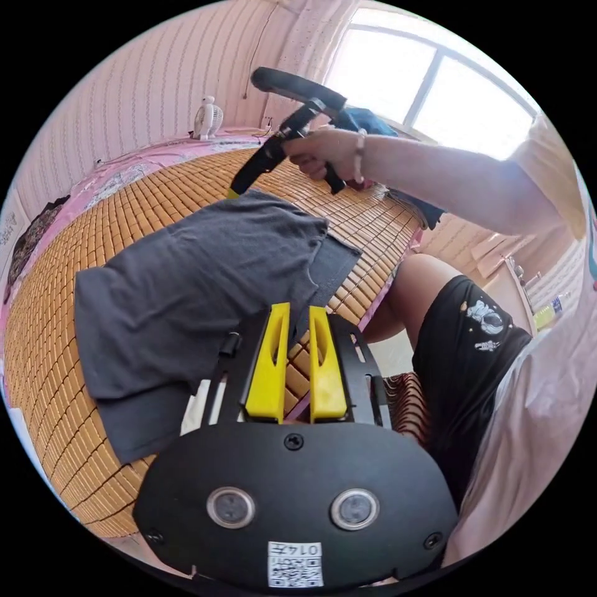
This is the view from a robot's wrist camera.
The dark gray short sleeve shirt seen at <186, 280> vs the spot at <263, 208>: is the first one nearer the camera? Yes or no?
yes

what is distance of the spot at <199, 317> to the camera
Tell me briefly.
About 9.2 inches from the camera.

Does the camera see the spot at <189, 311> from a shorter distance than the spot at <204, 248>? Yes or no?
yes

In the actual world, the spot at <189, 311> is how far from the dark gray short sleeve shirt seen at <186, 280>? Tell me briefly.
Looks like 2.4 inches.

Give an estimate of the distance between the spot at <204, 248> and the spot at <263, 208>. Tell me briefly.
Just about 7.6 inches.

What distance is the spot at <417, 334> from the camera at? Tell me briefly.
The camera is 13.8 inches from the spot at <417, 334>.

